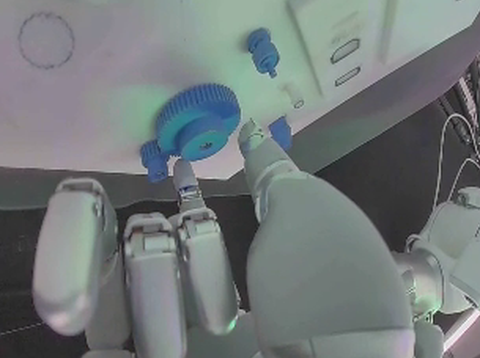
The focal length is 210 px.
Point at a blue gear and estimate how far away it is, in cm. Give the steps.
Pixel: (199, 121)
Opposite edges: (156, 136), (240, 108)
Span in the image = sqrt((240 - 156)^2 + (136 - 108)^2) = 89 px
Real span ≈ 5.7 cm
Depth = focal length * real span / span in the image = 210 * 5.7 / 89 = 13.4 cm
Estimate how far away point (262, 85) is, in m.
0.148
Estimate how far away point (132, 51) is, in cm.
8.1
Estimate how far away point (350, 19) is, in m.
0.106
